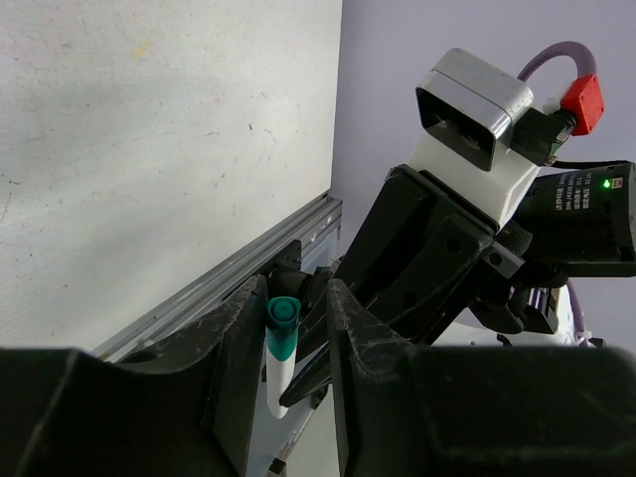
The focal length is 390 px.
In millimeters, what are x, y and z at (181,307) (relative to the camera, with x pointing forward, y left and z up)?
(430, 143, -72)

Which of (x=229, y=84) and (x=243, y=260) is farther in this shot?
(x=243, y=260)

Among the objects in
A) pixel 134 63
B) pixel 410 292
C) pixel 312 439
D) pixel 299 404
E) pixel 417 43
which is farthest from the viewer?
pixel 312 439

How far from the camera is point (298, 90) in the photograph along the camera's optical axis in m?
0.557

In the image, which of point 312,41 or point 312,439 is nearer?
point 312,41

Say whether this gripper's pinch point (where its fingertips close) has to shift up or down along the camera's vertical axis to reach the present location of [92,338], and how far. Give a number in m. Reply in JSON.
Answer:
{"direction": "down", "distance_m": 0.065}

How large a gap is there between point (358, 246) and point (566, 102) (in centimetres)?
11.0

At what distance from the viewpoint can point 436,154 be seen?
19.7 cm

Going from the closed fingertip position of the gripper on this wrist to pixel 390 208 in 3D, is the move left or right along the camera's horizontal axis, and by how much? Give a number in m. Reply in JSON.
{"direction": "right", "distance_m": 0.045}

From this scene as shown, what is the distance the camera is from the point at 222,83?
1.332 ft

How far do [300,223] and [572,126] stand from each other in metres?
0.543

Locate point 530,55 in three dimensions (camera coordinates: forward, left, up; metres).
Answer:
(0.580, -0.330, 0.281)

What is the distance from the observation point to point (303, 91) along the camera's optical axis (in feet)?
1.884

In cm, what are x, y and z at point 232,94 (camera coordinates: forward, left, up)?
(42.4, 8.6, 16.1)

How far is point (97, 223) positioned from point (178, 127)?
11.6 cm

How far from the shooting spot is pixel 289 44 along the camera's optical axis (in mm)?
509

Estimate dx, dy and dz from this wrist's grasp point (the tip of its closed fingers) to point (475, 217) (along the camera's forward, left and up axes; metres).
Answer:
(0.036, -0.084, 0.029)

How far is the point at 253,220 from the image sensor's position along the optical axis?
0.528 meters

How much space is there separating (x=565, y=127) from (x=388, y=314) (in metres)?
0.112

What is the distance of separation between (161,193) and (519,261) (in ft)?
0.997

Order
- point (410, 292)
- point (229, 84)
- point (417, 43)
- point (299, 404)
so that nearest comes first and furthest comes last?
point (410, 292), point (229, 84), point (417, 43), point (299, 404)

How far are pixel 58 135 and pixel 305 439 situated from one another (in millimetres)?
948

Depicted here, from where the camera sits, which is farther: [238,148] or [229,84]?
[238,148]

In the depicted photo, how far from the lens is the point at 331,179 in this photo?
80.9 centimetres

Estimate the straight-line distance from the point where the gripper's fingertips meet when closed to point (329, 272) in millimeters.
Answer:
404

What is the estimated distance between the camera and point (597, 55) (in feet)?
1.796

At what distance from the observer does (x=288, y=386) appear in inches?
7.47
